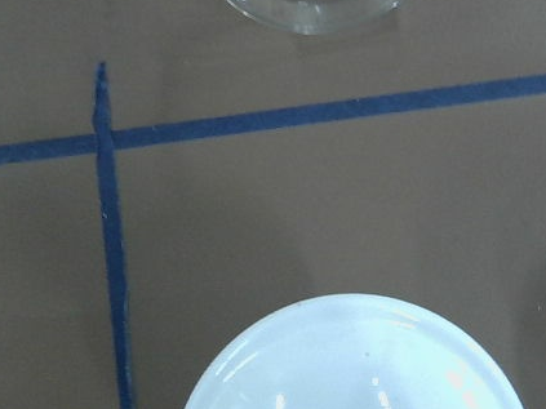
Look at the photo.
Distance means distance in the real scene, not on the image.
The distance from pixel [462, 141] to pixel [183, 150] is 0.136 m.
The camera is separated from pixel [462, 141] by 0.285 m.
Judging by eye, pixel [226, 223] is 0.292 m from the camera.
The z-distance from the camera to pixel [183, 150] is 0.298 m.
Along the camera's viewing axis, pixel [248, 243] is 0.291 m out.
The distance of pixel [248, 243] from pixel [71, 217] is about 0.087 m.
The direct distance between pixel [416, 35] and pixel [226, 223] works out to 0.132 m.
